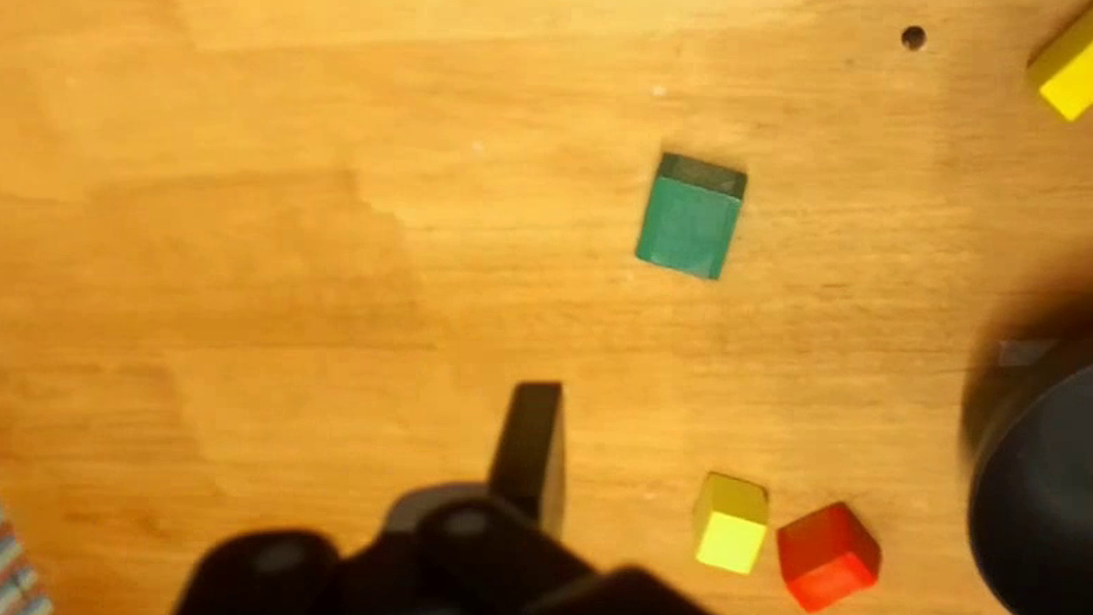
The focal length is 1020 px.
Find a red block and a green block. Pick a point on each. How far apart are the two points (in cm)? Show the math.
Red block: at (828, 557), depth: about 49.4 cm
Green block: at (693, 217), depth: about 41.4 cm
Gap in the image plane: about 16.9 cm
Depth gap = 49.4 - 41.4 = 8.0 cm
Distance = sqrt(gap in the image plane^2 + depth gap^2) = sqrt(16.9^2 + 8.0^2) = 18.7 cm
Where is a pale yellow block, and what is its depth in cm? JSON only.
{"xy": [730, 519], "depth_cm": 49.3}
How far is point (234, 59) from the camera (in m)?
0.440
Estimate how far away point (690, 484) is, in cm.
52.3
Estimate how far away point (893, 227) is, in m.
0.434
